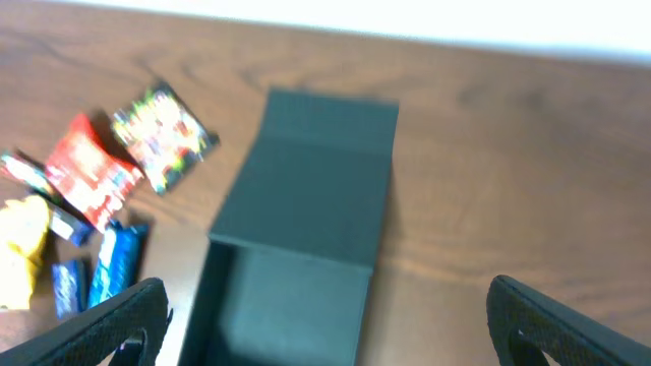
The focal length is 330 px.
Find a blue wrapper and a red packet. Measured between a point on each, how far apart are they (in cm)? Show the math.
Blue wrapper: pixel (114, 276), depth ≈ 44.6 cm
Red packet: pixel (94, 178), depth ≈ 48.3 cm
Offset across the image ≈ 14.4 cm
Depth offset = 48.3 − 44.6 = 3.7 cm
Total distance = √(offset across the image² + depth offset²) = √(14.4² + 3.7²) = 14.9 cm
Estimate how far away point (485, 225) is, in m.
0.436
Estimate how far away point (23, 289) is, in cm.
45.9
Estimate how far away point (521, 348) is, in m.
0.082
